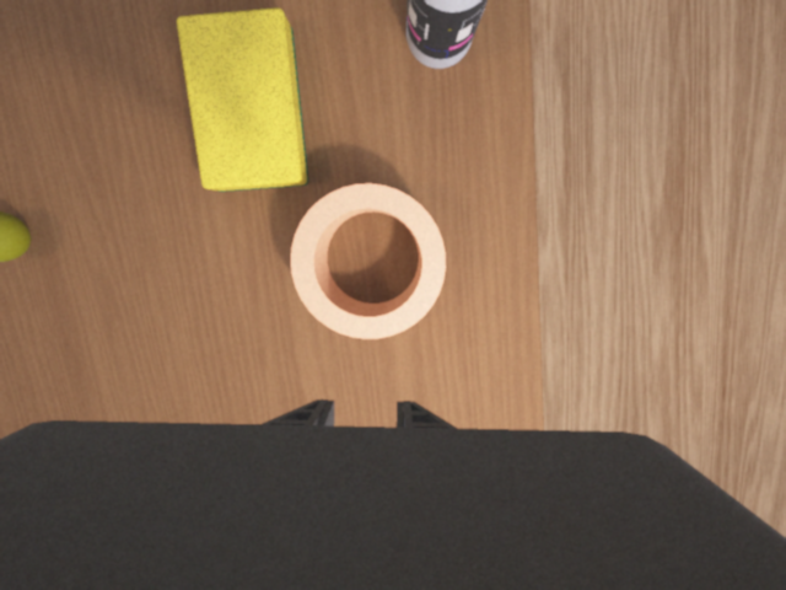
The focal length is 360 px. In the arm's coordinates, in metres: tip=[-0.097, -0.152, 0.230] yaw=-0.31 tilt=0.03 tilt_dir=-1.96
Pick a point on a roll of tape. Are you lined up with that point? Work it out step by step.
Roll of tape: at (323, 284)
Where the gripper would land: (383, 315)
Offset right in the picture ≈ -0.044 m
Offset up in the picture ≈ 0.020 m
Picture right, in the arm's axes = (cos(yaw), sin(yaw)) = (cos(-0.31), sin(-0.31)) = (0.952, -0.305)
Picture up, in the arm's axes = (-sin(yaw), cos(yaw)) = (0.305, 0.952)
Move = offset right * picture right + offset up * picture up = -0.044 * (0.952, -0.305) + 0.020 * (0.305, 0.952) = (-0.036, 0.032) m
Target = tip + move = (-0.097, -0.152) + (-0.036, 0.032) = (-0.133, -0.120) m
Length of the move = sqrt((-0.036)^2 + 0.032^2) = 0.048 m
Lined up (within 0.02 m)? 0.048 >= 0.02, so no
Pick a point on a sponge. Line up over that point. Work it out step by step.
Sponge: at (245, 100)
Where the gripper would land: (383, 315)
Offset right in the picture ≈ -0.099 m
Offset up in the picture ≈ 0.149 m
Picture right, in the arm's axes = (cos(yaw), sin(yaw)) = (cos(-0.31), sin(-0.31)) = (0.952, -0.305)
Picture up, in the arm's axes = (-sin(yaw), cos(yaw)) = (0.305, 0.952)
Move = offset right * picture right + offset up * picture up = -0.099 * (0.952, -0.305) + 0.149 * (0.305, 0.952) = (-0.049, 0.172) m
Target = tip + move = (-0.097, -0.152) + (-0.049, 0.172) = (-0.146, 0.020) m
Length of the move = sqrt((-0.049)^2 + 0.172^2) = 0.179 m
Lined up before moving (within 0.02 m)? 0.179 >= 0.02, so no
